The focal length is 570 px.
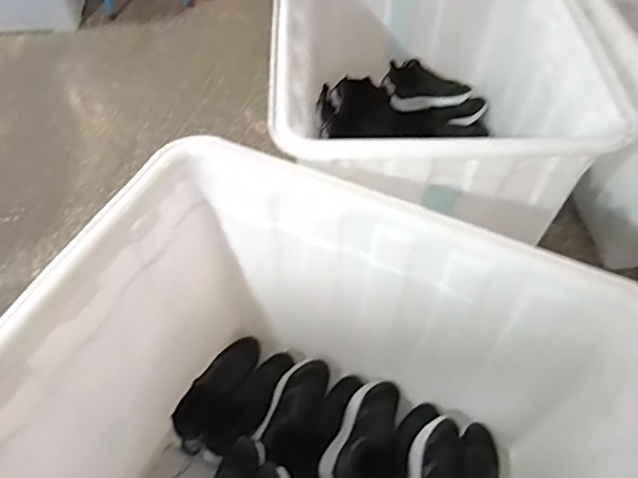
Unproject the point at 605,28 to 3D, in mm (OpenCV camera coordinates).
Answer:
(766, -562, 1448)

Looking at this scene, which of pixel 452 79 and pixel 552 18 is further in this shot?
pixel 452 79

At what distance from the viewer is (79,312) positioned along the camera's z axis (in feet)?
3.315

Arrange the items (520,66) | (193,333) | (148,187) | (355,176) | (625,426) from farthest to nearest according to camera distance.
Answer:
(520,66) > (193,333) > (355,176) > (148,187) > (625,426)

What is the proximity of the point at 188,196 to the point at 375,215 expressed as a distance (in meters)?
0.378

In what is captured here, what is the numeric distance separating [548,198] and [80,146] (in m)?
1.532

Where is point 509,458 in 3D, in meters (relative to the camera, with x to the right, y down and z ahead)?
(0.461, 0.529, 1.376)

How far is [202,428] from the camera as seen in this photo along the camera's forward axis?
1.427 m

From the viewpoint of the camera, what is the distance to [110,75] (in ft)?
7.711

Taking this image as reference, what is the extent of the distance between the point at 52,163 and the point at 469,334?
4.978 ft

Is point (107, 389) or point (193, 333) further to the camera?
point (193, 333)

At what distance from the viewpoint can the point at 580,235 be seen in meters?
1.710

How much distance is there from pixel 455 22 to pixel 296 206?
1.106m

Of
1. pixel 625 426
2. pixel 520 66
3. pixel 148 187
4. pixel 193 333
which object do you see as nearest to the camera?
pixel 625 426

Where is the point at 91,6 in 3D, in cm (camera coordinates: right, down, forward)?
(-98.9, -101.6, 249.6)

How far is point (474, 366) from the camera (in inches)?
46.46

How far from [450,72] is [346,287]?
1069 mm

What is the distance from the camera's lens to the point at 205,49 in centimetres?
248.7

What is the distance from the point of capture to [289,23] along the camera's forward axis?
135.1 cm

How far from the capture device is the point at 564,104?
1.422m

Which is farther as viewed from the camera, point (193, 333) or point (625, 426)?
point (193, 333)

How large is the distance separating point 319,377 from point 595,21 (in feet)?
3.935

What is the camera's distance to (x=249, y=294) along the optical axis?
1437mm
